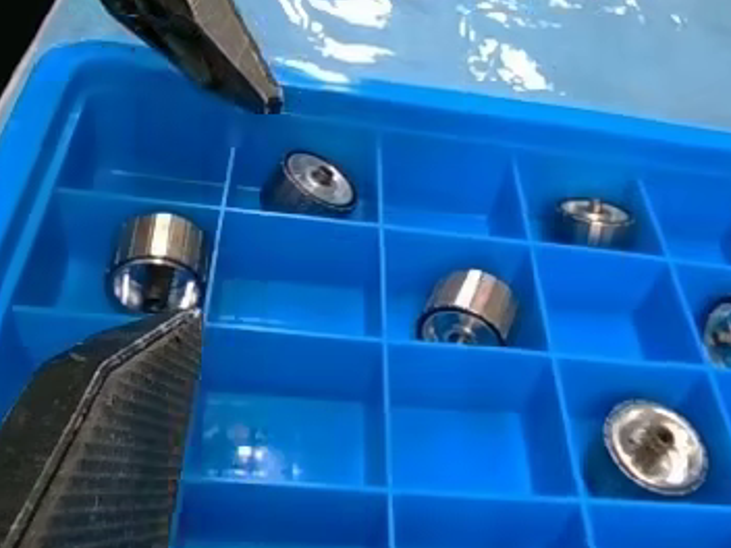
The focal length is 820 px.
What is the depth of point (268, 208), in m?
0.303
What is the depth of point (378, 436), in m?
0.247
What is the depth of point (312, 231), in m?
0.278
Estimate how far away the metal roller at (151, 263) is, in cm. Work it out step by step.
Actual span ~ 3.0 cm
Endpoints: (111, 263), (206, 263)
Span in pixels = 206 - 111 = 95 px
Depth = focal length * actual span / span in pixels = 820 * 3.0 / 95 = 25.9 cm
